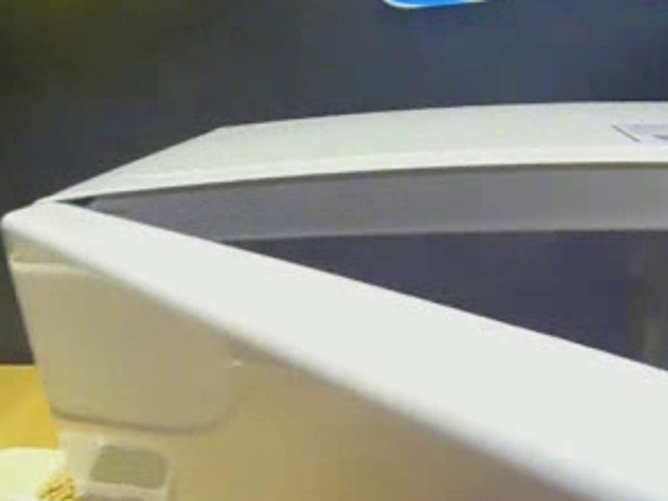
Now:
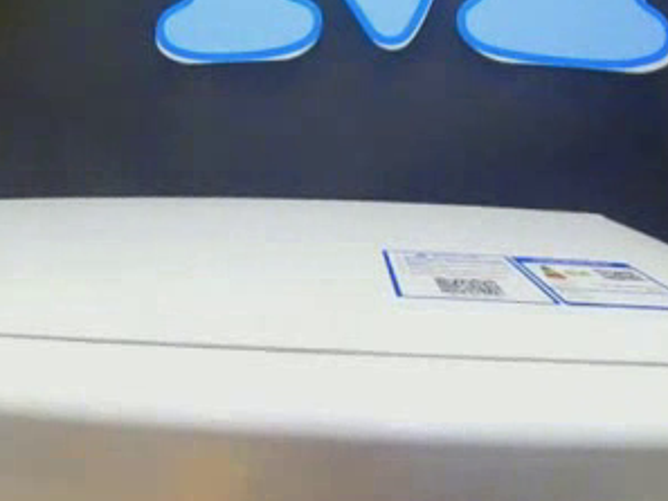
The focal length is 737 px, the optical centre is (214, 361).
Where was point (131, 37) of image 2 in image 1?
out of view
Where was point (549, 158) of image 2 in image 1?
out of view
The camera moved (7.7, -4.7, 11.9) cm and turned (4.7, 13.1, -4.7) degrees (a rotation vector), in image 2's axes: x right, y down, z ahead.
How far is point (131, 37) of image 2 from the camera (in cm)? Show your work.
In image 1: out of view, so can't triangulate
Depth by eye: about 47.5 cm
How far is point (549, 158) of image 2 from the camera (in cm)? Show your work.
In image 1: out of view, so can't triangulate
Depth by eye: about 44.3 cm
